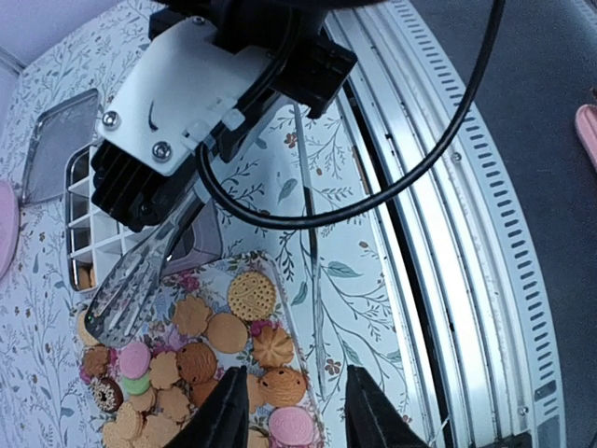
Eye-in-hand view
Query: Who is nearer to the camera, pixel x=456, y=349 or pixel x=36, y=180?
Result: pixel x=456, y=349
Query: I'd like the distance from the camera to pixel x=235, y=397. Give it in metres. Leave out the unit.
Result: 0.074
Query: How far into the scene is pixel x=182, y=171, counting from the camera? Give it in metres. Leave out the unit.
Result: 0.106
